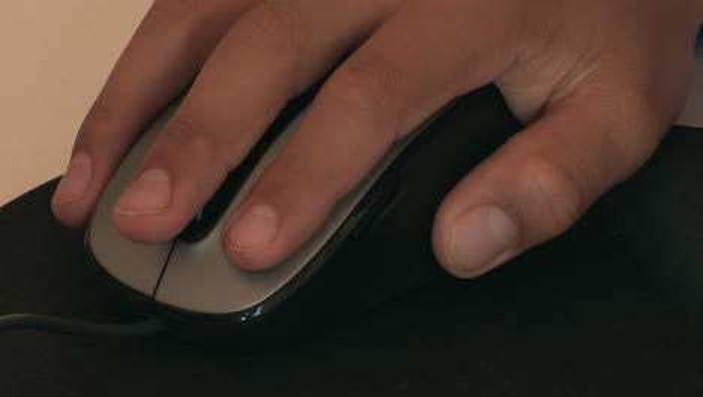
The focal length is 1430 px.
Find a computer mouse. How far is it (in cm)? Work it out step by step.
Pixel: (326, 262)
Edge pixels: (116, 295), (518, 127)
Size in the image = sqrt((518 - 116)^2 + (295 - 127)^2) = 436 px
True size: about 10.3 cm
Depth = focal length * true size / size in the image = 1430 * 10.3 / 436 = 33.8 cm
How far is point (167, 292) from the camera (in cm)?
33.1
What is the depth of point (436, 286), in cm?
35.0
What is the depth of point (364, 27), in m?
0.374
